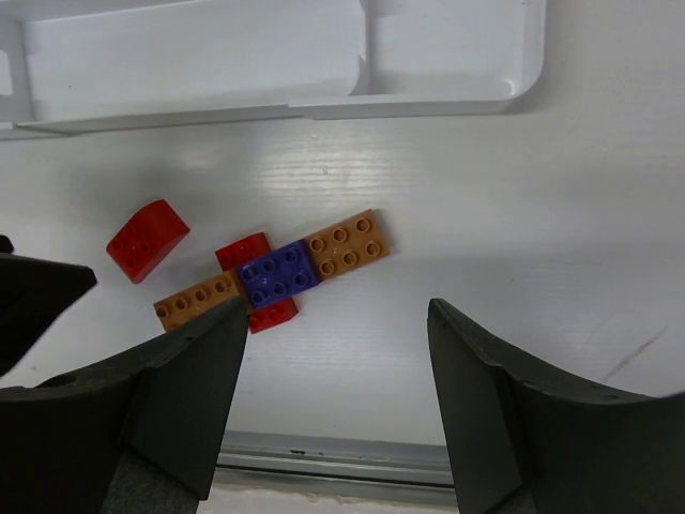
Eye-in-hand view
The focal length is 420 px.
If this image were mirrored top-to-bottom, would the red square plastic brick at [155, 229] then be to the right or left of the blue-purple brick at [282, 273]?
Left.
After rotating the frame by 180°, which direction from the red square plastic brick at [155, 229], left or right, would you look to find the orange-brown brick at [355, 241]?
Left.
